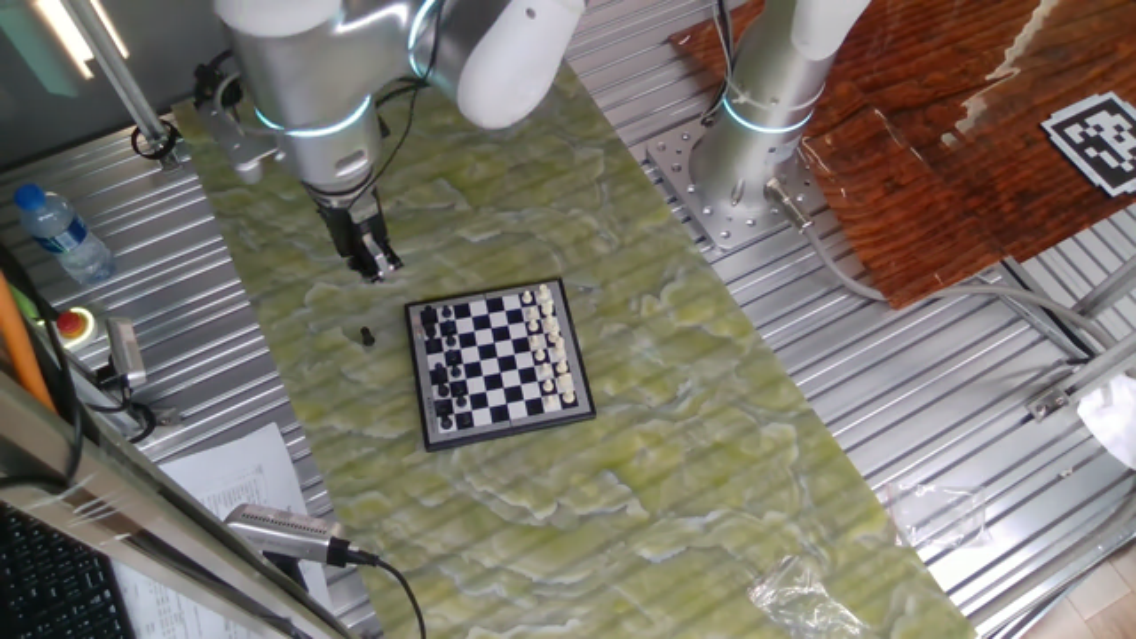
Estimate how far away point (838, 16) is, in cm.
91.5
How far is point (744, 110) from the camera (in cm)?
107.2
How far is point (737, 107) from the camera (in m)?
1.078
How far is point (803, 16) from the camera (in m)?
0.900
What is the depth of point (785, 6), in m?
0.911
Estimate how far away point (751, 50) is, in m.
1.002
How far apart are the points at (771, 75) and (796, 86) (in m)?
0.035
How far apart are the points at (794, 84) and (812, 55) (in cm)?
4.7
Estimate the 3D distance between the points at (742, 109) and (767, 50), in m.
0.103
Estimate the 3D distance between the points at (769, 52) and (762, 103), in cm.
7.9
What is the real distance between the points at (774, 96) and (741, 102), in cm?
5.1
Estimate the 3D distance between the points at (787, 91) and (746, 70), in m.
0.057
